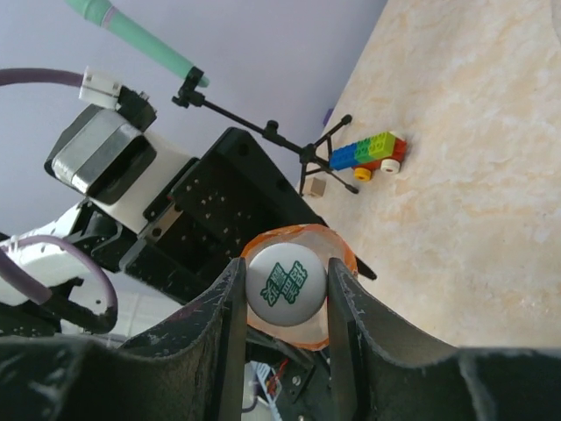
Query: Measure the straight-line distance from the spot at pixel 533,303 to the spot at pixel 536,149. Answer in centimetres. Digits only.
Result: 16.2
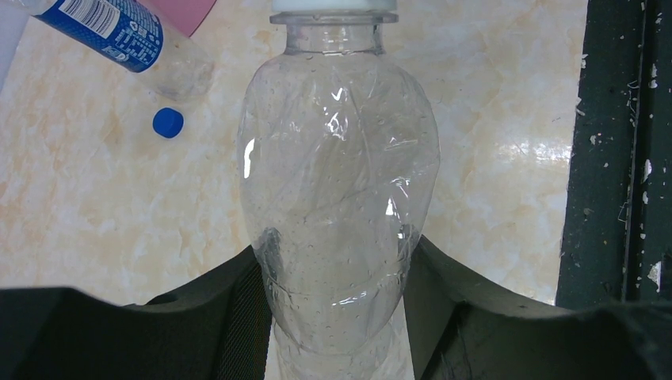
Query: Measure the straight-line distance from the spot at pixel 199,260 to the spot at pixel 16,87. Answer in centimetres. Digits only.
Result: 41.9
